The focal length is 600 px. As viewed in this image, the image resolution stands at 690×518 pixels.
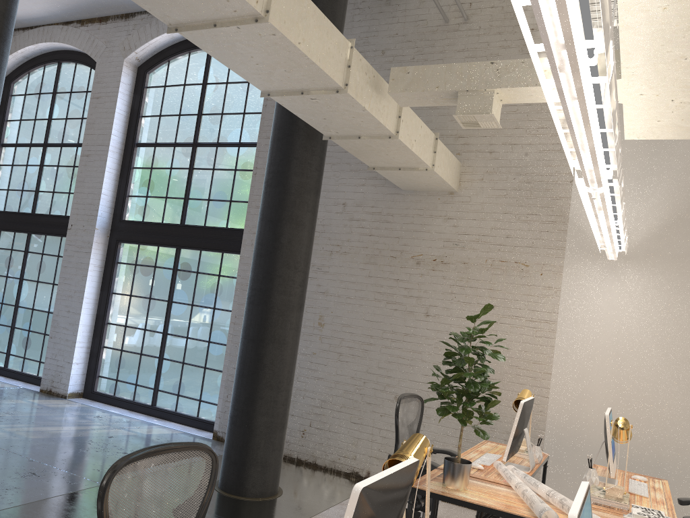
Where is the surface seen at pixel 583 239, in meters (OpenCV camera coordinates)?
(2.17, -0.26, 5.44)

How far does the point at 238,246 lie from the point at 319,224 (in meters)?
1.32

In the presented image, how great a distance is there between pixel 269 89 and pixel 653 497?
11.9ft

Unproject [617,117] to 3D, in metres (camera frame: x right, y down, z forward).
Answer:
(1.02, -0.56, 2.23)

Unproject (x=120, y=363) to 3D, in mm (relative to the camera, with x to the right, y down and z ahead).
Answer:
(-3052, 1289, 8116)

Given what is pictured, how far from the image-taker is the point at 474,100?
363 centimetres

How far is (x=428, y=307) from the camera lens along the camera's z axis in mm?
5991

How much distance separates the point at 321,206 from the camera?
6.68 meters

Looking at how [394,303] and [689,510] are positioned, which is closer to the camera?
[689,510]

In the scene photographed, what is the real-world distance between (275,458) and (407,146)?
2.86m

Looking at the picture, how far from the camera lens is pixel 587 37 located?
5.27 feet

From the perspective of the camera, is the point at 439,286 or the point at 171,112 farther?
the point at 171,112

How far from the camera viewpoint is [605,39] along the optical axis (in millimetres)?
1567

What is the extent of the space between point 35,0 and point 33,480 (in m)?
6.89

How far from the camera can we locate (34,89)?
381 inches

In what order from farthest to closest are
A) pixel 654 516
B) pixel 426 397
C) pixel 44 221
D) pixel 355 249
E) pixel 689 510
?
1. pixel 44 221
2. pixel 355 249
3. pixel 426 397
4. pixel 689 510
5. pixel 654 516

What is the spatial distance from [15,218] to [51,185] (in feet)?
2.79

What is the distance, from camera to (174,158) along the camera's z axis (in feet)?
26.8

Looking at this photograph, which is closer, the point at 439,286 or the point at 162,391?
the point at 439,286

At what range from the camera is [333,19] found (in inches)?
213

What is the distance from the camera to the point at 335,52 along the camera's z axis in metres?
3.53

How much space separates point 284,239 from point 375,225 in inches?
57.6

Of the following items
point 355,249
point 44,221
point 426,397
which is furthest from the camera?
point 44,221
